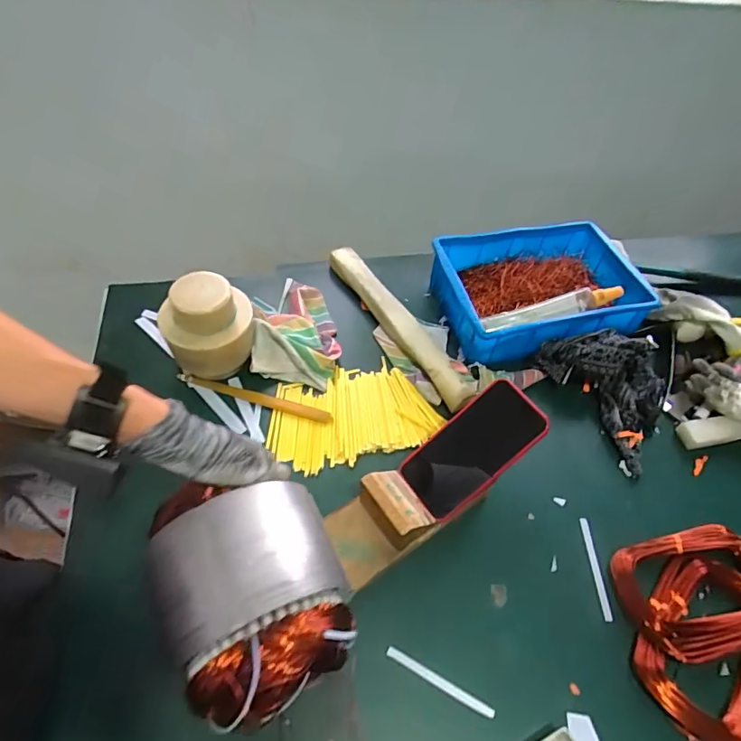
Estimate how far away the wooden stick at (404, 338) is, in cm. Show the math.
Opposite edges: (336, 248), (466, 404)
Physical size ≈ 29.8 cm
Size in pixels = sqrt((466 - 336)^2 + (404 - 248)^2) = 203 px
Focal length ≈ 500 px
Distance from the camera = focal length * physical size / size in pixels = 500 * 29.8 / 203 = 73.4 cm
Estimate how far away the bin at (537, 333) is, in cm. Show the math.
Opposite edges: (440, 310), (651, 285)
Physical size ≈ 32.2 cm
Size in pixels = sqrt((651 - 440)^2 + (310 - 285)^2) = 212 px
Distance from the camera = focal length * physical size / size in pixels = 500 * 32.2 / 212 = 75.9 cm
